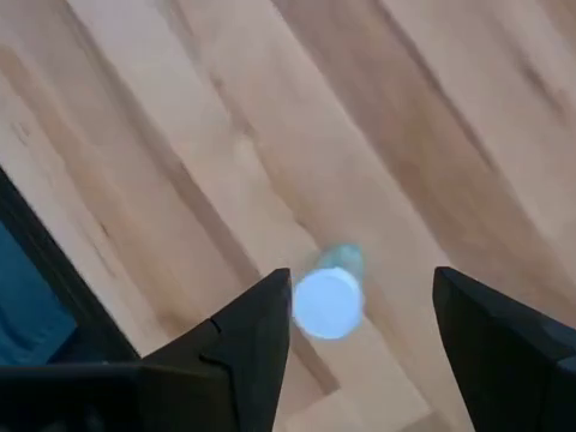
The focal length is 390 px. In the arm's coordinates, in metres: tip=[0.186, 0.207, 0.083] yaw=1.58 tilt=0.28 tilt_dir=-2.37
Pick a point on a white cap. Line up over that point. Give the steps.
White cap: pixel (328, 299)
Where the gripper would land: (387, 224)
Error right in the picture ≈ -0.017 m
Error up in the picture ≈ -0.017 m
Picture right, in the arm's axes = (cos(yaw), sin(yaw)) = (cos(1.58), sin(1.58)) = (-0.009, 1.000)
Picture up, in the arm's axes = (-sin(yaw), cos(yaw)) = (-1.000, -0.009)
Move = error right · picture right + error up · picture up = -0.017 · (-0.009, 1.000) + (-0.017) · (-1.000, -0.009) = (0.017, -0.017) m
Goal = tip + move = (0.186, 0.207) + (0.017, -0.017) = (0.203, 0.190) m
Length of the move = √(0.017² + (-0.017)²) = 0.024 m
Lined up already (within 0.02 m)? 0.024 ≥ 0.02, so no
